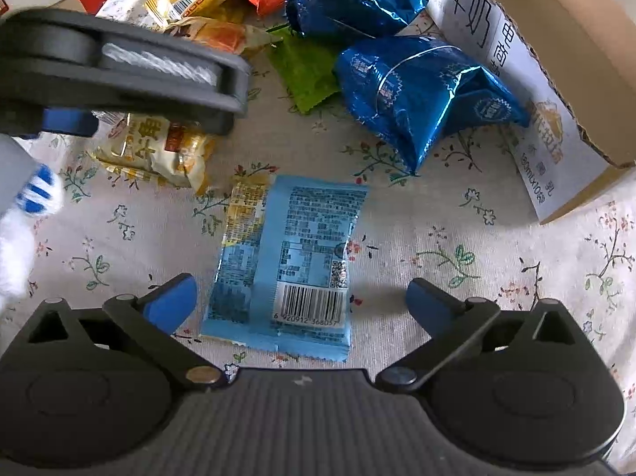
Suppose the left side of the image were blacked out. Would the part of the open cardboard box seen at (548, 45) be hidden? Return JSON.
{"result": "no"}

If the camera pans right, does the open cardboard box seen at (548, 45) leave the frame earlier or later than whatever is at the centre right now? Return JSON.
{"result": "later"}

